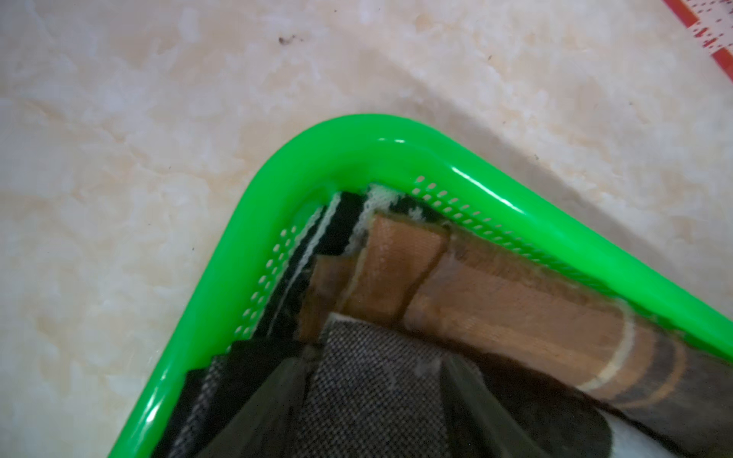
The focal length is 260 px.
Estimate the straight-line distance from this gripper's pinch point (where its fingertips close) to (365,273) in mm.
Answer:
39

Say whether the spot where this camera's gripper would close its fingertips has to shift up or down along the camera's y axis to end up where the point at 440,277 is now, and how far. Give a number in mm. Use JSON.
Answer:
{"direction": "up", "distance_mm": 28}

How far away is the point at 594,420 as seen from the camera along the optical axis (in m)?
0.13

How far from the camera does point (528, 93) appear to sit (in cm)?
25.0

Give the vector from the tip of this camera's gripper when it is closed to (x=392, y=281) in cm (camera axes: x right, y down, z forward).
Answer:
(1.1, -2.6, 2.5)

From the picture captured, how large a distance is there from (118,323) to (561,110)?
16.03 inches

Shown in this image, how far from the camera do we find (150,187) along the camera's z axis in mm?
179

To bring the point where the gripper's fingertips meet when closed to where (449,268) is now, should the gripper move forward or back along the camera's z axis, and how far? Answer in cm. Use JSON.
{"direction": "forward", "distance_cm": 2.6}

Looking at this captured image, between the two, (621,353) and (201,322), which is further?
(621,353)

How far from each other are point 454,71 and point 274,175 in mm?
206

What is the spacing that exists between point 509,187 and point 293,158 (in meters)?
0.10

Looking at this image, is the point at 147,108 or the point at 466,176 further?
the point at 147,108

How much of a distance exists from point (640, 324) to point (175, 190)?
0.967 ft

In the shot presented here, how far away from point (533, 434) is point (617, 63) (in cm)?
35.6

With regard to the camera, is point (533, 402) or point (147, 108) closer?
point (533, 402)

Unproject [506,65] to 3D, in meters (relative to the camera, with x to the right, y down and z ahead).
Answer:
(0.132, -0.144, 0.247)

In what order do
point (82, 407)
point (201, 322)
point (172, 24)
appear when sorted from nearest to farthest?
1. point (201, 322)
2. point (82, 407)
3. point (172, 24)

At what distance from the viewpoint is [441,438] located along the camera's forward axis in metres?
0.09

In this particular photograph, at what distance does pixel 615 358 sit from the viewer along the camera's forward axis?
0.13 m

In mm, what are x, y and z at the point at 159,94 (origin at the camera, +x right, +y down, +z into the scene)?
(-150, -88, 184)

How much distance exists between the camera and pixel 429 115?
0.744 feet

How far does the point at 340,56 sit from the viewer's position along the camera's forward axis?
0.701 ft

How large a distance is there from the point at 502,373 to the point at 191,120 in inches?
9.91

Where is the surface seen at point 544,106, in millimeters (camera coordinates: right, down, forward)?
(174, -111, 253)

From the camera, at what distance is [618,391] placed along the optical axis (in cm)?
13.9

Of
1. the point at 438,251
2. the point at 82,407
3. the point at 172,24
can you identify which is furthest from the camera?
the point at 172,24

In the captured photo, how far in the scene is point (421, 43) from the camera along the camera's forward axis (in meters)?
0.23
